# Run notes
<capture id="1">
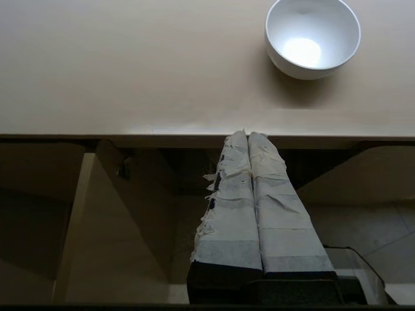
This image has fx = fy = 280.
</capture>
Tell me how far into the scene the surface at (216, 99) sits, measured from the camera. 36.0 cm
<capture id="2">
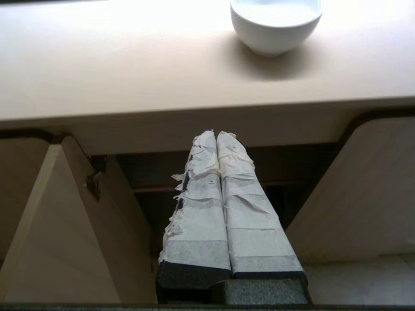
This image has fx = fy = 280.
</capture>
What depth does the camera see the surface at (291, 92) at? 33.8 cm
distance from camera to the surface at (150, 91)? 33.5 cm
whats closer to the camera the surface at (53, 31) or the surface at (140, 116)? the surface at (140, 116)
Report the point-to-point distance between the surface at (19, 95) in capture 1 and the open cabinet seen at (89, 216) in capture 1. 18.0 cm
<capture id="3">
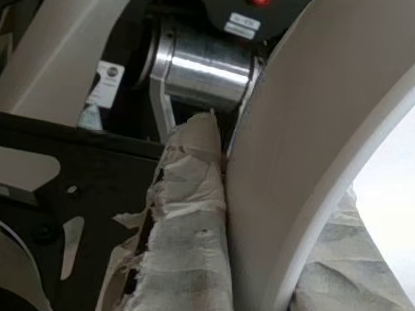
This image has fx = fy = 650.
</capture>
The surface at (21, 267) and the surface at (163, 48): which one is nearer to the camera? the surface at (21, 267)
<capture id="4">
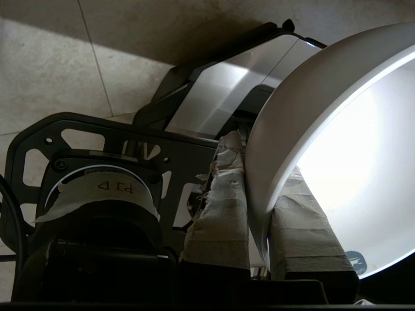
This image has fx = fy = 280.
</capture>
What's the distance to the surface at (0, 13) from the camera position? 52.4 cm
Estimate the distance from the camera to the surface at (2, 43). 55.9 cm
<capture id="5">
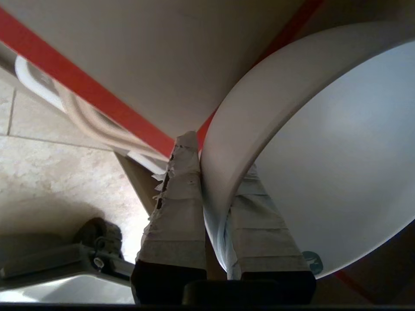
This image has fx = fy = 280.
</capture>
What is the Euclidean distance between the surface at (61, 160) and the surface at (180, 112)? 49.0 cm
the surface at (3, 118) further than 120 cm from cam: no
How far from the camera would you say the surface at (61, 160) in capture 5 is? 59.3 cm
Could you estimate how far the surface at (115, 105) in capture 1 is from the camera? 36.2 cm
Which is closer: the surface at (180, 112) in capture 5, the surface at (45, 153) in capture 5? the surface at (180, 112) in capture 5
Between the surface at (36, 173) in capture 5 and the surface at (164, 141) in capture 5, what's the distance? 49.6 cm
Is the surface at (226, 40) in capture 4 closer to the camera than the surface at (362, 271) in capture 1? yes
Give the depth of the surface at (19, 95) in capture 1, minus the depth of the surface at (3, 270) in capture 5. -6.2 cm
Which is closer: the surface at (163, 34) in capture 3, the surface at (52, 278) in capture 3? the surface at (52, 278) in capture 3
